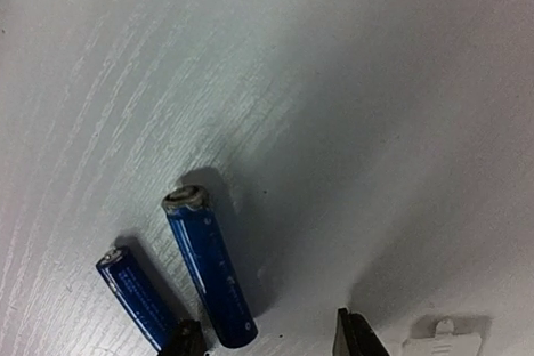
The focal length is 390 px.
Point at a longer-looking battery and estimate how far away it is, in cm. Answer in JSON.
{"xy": [208, 266], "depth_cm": 8.4}
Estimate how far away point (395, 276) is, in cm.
8.9
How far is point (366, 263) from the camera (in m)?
0.09
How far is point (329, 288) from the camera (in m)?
0.09
